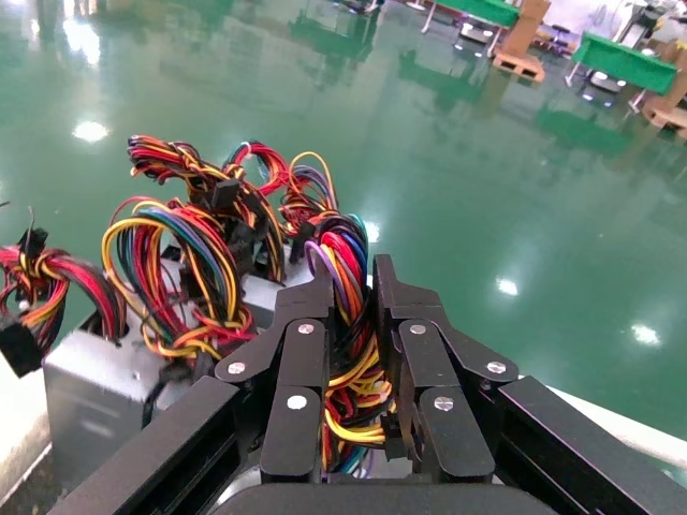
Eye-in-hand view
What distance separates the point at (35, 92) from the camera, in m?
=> 2.010 m
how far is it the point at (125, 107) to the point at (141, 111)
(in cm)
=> 7.1 cm
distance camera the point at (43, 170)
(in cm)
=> 164.7 cm
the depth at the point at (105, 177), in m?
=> 1.698 m
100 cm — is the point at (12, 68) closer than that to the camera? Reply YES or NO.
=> NO
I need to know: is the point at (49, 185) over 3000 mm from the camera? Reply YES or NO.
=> NO
